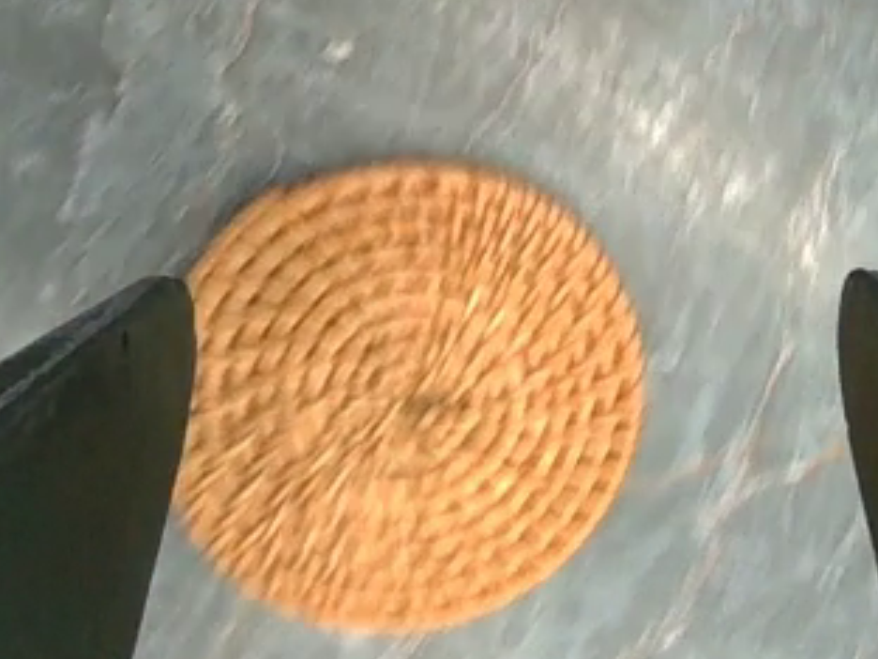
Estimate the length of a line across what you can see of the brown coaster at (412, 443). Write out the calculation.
Physical size ~ 9.5 cm
Opposite edges: (399, 628), (425, 164)
Apparent size = sqrt((425 - 399)**2 + (628 - 164)**2) = 465 px
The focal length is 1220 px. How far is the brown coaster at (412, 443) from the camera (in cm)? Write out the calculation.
Depth = focal length * physical size / apparent size = 1220 * 9.5 / 465 = 24.9 cm
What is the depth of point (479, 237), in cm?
24.4
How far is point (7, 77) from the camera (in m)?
0.224
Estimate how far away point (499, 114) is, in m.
0.249
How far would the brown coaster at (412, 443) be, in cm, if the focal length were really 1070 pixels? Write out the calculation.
Depth = focal length * physical size / apparent size = 1070 * 9.5 / 465 = 21.9 cm
